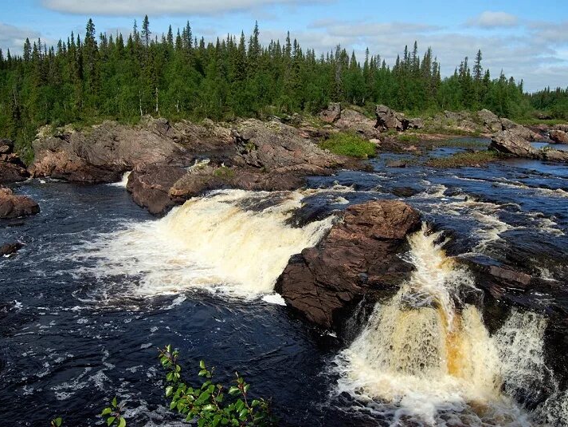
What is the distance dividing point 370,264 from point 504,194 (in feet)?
57.4

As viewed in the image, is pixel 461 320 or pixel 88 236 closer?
pixel 461 320

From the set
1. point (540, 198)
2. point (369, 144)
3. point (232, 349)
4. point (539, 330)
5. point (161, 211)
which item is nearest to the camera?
point (539, 330)

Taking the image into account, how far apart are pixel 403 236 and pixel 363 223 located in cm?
213

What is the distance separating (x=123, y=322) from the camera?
2132cm

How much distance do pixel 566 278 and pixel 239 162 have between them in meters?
36.2

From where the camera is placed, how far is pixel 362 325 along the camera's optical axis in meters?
20.3

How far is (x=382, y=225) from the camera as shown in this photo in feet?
76.3

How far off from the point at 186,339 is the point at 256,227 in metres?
11.3

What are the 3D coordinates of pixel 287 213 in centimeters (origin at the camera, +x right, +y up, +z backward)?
(21, 0, -3107)

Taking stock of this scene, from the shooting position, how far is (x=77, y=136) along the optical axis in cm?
6297

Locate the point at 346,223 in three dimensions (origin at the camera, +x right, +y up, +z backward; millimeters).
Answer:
(3212, -488, -23812)

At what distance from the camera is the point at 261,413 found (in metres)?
5.68

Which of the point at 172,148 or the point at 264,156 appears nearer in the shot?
the point at 264,156

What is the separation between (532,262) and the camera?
65.1 ft

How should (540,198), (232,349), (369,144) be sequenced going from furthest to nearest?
(369,144), (540,198), (232,349)

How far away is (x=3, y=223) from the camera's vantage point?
37.6 meters

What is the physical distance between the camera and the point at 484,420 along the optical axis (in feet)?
50.1

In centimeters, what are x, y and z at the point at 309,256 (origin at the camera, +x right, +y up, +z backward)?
(127, -215, -2328)

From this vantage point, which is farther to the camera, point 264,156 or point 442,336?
point 264,156

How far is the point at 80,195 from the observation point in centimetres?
4880

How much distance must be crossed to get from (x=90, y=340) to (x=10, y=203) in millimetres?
25963

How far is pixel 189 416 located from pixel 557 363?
14.9 metres
